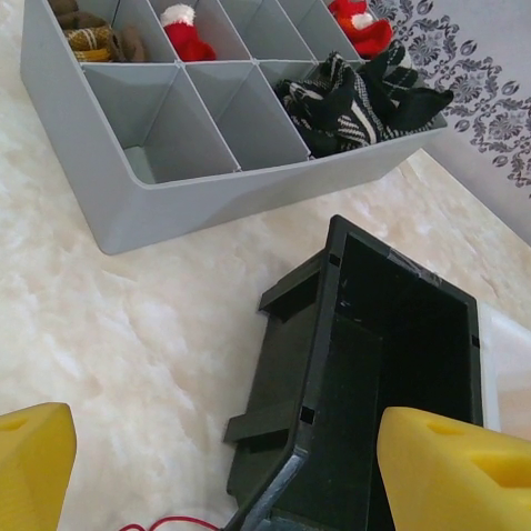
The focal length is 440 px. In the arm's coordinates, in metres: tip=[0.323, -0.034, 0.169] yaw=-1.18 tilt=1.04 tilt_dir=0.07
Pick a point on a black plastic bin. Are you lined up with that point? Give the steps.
Black plastic bin: pixel (370, 333)
Spot straight below the gripper: (75, 469)
Error right in the picture ≈ 0.205 m
Error up in the picture ≈ 0.104 m
Picture right, in the arm's axes = (cos(yaw), sin(yaw)) = (cos(-1.18), sin(-1.18)) = (0.381, -0.925)
Picture up, in the arm's axes = (-sin(yaw), cos(yaw)) = (0.925, 0.381)
Move = error right × picture right + error up × picture up = 0.205 × (0.381, -0.925) + 0.104 × (0.925, 0.381) = (0.174, -0.150) m
Goal = tip + move = (0.323, -0.034) + (0.174, -0.150) = (0.497, -0.184) m
Distance to move = √(0.174² + (-0.150)²) = 0.230 m
Lined up (within 0.02 m)? 0.230 ≥ 0.02, so no
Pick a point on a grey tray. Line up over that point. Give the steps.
Grey tray: pixel (172, 148)
Spot straight below the gripper: (75, 469)
Error right in the picture ≈ 0.022 m
Error up in the picture ≈ 0.187 m
Picture right, in the arm's axes = (cos(yaw), sin(yaw)) = (cos(-1.18), sin(-1.18)) = (0.381, -0.925)
Picture up, in the arm's axes = (-sin(yaw), cos(yaw)) = (0.925, 0.381)
Move = error right × picture right + error up × picture up = 0.022 × (0.381, -0.925) + 0.187 × (0.925, 0.381) = (0.181, 0.051) m
Goal = tip + move = (0.323, -0.034) + (0.181, 0.051) = (0.504, 0.017) m
Distance to move = √(0.181² + 0.051²) = 0.188 m
Lined up before the move (within 0.02 m)? 0.188 ≥ 0.02, so no
